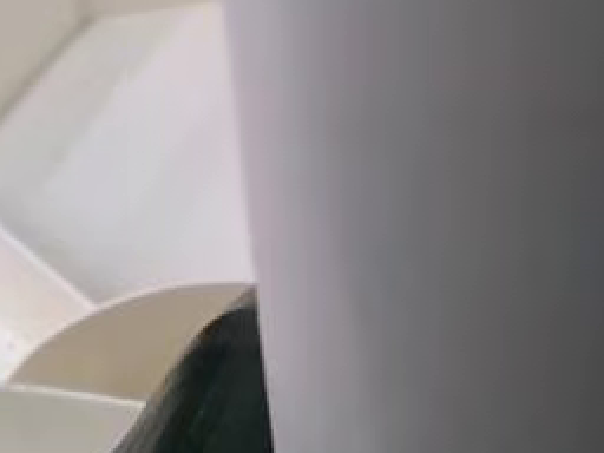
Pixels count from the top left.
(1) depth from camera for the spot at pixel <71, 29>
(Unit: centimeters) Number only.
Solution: 29.8
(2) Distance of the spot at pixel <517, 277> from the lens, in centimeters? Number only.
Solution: 5.0
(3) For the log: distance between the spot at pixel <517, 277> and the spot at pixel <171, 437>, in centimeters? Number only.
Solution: 2.9
